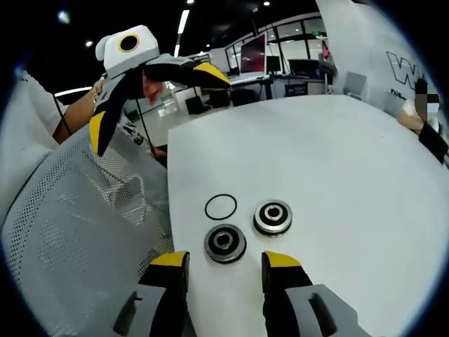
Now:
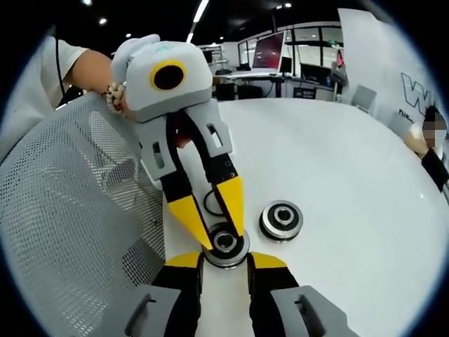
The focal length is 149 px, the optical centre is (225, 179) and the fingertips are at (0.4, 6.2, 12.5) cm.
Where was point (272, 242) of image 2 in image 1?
[266, 237]
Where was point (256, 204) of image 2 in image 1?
[248, 205]
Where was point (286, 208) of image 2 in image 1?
[275, 206]
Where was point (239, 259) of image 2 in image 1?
[236, 254]
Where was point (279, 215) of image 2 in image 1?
[269, 213]
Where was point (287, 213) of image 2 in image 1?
[277, 210]
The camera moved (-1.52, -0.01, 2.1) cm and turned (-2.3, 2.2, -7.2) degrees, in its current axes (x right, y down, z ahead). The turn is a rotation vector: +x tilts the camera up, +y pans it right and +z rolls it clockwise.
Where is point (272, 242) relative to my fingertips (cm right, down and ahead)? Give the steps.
In image 1: (266, 237)
Lens distortion: small
Without the rotation = (266, 237) rotated by (2.3, -2.2, 7.2) degrees = (252, 234)
Shift in x = 252 - 272 = -20 px
Pixels from centre = 252 - 225 = 27 px
Depth = (focal length * move right - pixels from centre * move ahead) / shift = (149 * (-1.52) - 27 * 2.1) / (-20) = (-226.48 - 56.7) / (-20) = -283.18 / (-20) = 14.2 cm
Right of the camera ≈ 4.9 cm
Down from the camera ≈ 6.7 cm
Offset = (right, down, depth) - fingertips = (4.9, 6.7, 14.2) - (0.4, 6.2, 12.5) = (4.5, 0.5, 1.7) cm
Between the fingers? no
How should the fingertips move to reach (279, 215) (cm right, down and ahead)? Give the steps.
In image 1: (269, 213)
Lens distortion: small
Without the rotation = (269, 213) rotated by (2.3, -2.2, 7.2) degrees = (258, 211)
Shift in x = 258 - 279 = -21 px
Pixels from centre = 258 - 225 = 33 px
Depth = (focal length * move right - pixels from centre * move ahead) / shift = (149 * (-1.52) - 33 * 2.1) / (-21) = (-226.48 - 69.3) / (-21) = -295.78 / (-21) = 14.1 cm
Right of the camera ≈ 5.4 cm
Down from the camera ≈ 3.7 cm
Offset = (right, down, depth) - fingertips = (5.4, 3.7, 14.1) - (0.4, 6.2, 12.5) = (5.0, -2.5, 1.6) cm
Between the fingers? no
